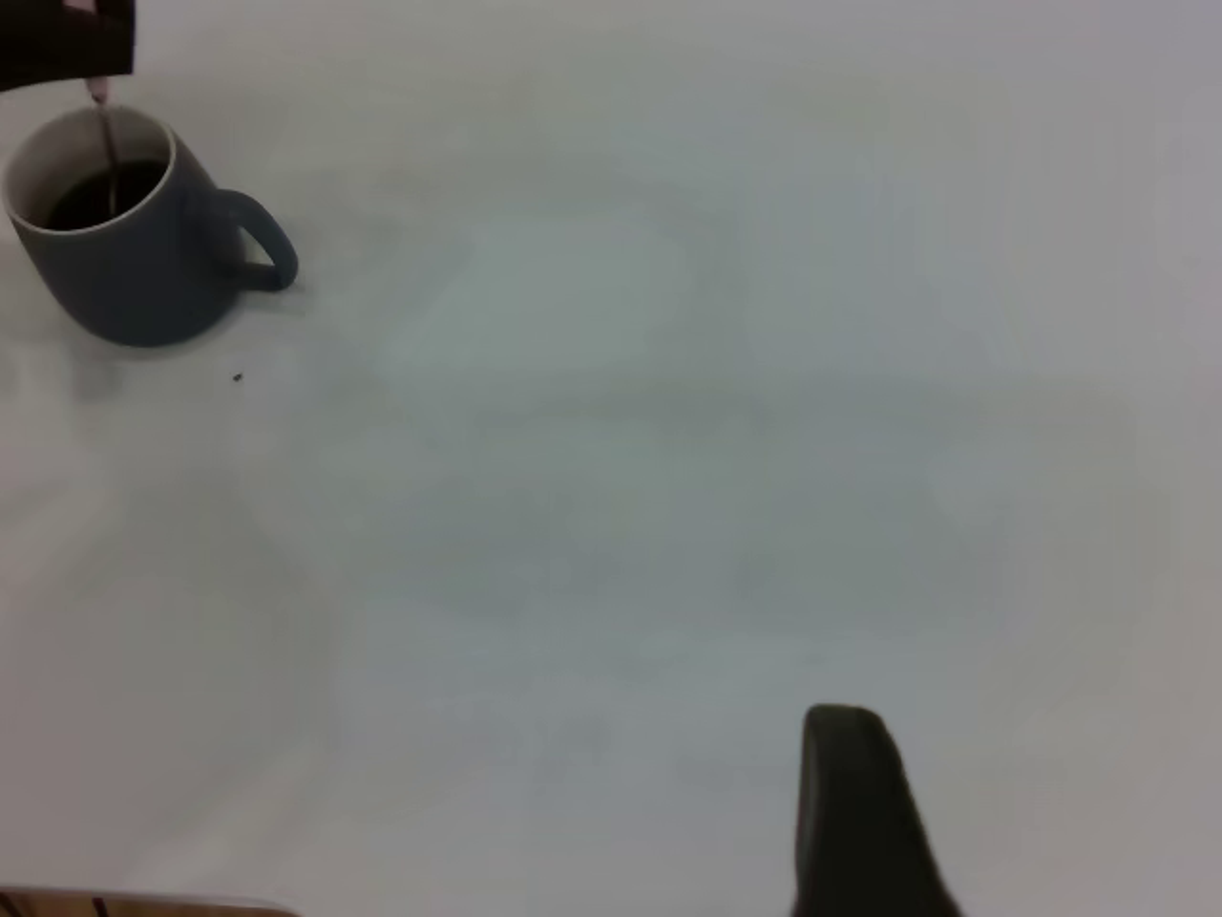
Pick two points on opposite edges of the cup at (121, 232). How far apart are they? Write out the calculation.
True size ≈ 9.1 cm
Edge pixels: (42, 280), (210, 178)
Size in pixels = √((210 - 42)² + (280 - 178)²) = 197 px
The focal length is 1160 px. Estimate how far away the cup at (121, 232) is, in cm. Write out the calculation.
Distance = focal length × true size / size in pixels = 1160 × 9.1 / 197 = 53.6 cm
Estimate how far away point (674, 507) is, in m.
0.54
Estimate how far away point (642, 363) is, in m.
0.58
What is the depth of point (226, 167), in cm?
65.4
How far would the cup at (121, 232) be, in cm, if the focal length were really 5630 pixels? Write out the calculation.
Distance = focal length × true size / size in pixels = 5630 × 9.1 / 197 = 260.1 cm
